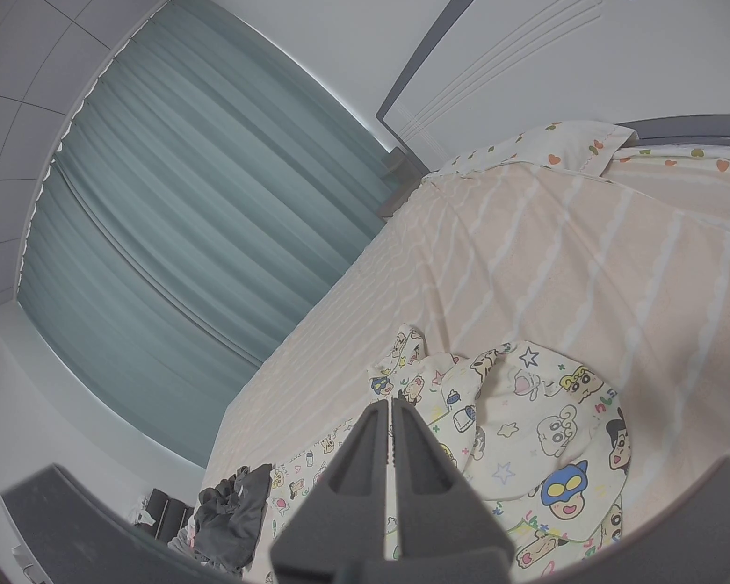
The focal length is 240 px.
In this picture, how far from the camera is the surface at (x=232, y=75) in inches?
44.1 inches
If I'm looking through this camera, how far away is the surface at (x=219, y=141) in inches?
49.3 inches
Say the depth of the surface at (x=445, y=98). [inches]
25.0 inches
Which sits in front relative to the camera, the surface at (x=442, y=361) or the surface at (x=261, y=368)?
The surface at (x=442, y=361)
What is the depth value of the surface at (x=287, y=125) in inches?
51.8 inches
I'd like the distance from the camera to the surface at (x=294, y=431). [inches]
24.0 inches
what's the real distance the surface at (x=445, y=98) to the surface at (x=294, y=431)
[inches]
44.5 inches
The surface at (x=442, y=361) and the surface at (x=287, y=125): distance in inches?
64.7 inches
